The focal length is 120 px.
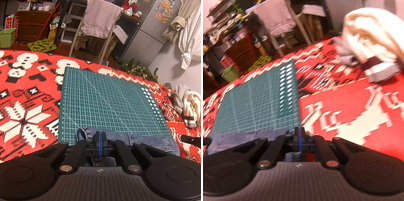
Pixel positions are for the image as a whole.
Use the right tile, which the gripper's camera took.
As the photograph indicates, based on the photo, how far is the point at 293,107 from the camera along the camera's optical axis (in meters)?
0.217

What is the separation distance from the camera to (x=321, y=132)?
16.9cm

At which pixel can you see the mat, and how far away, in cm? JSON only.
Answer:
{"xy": [259, 98], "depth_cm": 27.3}

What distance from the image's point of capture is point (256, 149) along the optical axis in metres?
0.069

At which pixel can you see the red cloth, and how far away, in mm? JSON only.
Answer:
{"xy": [357, 111], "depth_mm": 167}

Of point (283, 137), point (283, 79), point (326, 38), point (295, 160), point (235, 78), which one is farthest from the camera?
point (235, 78)

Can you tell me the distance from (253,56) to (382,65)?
1.734 metres

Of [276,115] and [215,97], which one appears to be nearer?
[276,115]

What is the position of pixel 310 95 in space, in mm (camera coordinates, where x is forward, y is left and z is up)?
(223, -13, 10)

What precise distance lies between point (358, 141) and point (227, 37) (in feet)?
6.329

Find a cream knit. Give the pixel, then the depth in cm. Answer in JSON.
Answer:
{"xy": [378, 33], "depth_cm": 14.1}

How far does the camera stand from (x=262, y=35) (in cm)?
139.9

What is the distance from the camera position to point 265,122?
0.220 m

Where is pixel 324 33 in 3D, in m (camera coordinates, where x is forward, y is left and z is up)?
(1.444, -0.311, 0.947)

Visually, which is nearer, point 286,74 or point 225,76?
point 286,74

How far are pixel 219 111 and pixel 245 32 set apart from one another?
4.906ft

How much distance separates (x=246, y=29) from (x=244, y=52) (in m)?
0.374

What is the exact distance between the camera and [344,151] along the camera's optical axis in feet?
0.219

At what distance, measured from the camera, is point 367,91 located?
0.180 m

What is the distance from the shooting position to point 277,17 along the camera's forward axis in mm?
830
